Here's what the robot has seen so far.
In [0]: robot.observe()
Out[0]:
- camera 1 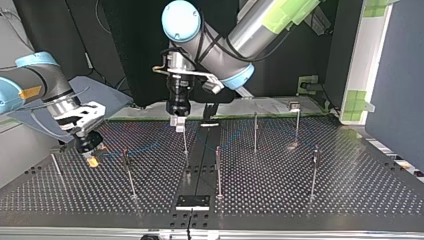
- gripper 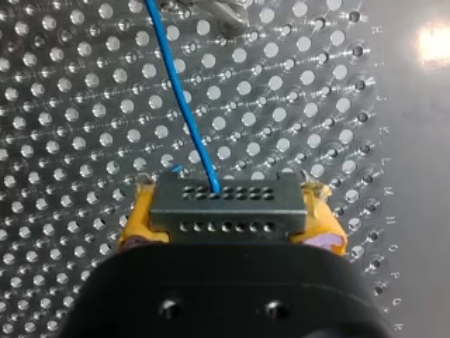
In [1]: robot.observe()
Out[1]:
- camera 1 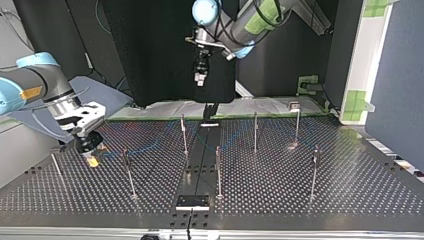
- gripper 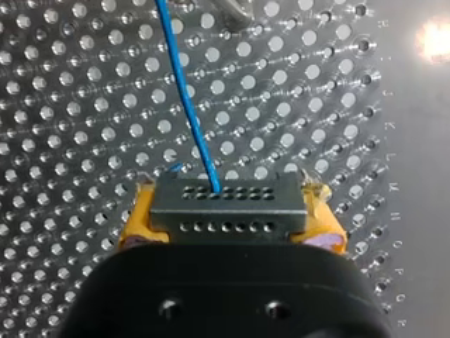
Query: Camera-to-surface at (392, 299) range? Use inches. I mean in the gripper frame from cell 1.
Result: 11.6 in
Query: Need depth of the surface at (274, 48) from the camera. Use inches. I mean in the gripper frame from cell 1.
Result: 10.3 in
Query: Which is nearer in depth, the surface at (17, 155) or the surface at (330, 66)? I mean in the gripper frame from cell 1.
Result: The surface at (330, 66)
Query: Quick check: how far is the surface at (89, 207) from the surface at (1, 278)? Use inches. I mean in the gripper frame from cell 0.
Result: 4.0 in
